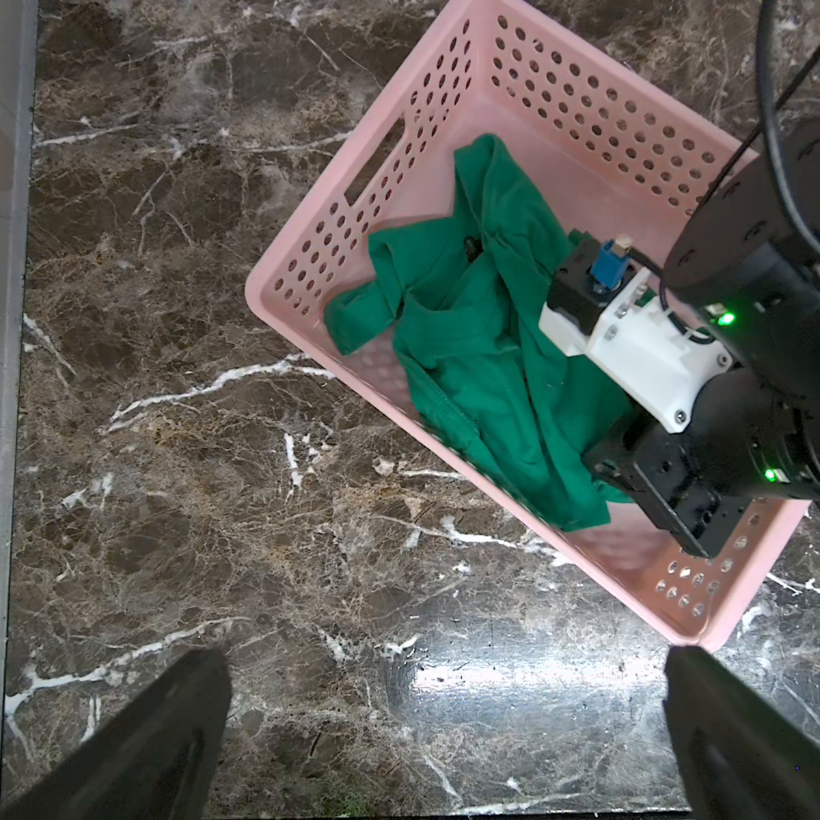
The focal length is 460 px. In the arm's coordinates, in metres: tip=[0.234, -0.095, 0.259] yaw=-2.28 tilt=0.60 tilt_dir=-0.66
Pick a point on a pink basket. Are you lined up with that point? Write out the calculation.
Pink basket: at (538, 93)
Going straight down, the gripper lands at: (453, 531)
Error right in the picture ~ 0.065 m
Error up in the picture ~ 0.301 m
Picture right, in the arm's axes = (cos(yaw), sin(yaw)) = (cos(-2.28), sin(-2.28)) = (-0.651, -0.759)
Picture up, in the arm's axes = (-sin(yaw), cos(yaw)) = (0.759, -0.651)
Move = error right * picture right + error up * picture up = 0.065 * (-0.651, -0.759) + 0.301 * (0.759, -0.651) = (0.186, -0.245) m
New position = tip + move = (0.234, -0.095) + (0.186, -0.245) = (0.420, -0.340) m
Distance to move = sqrt(0.186**2 + (-0.245)**2) = 0.308 m
Lined up (within 0.02 m)? 0.308 >= 0.02, so no
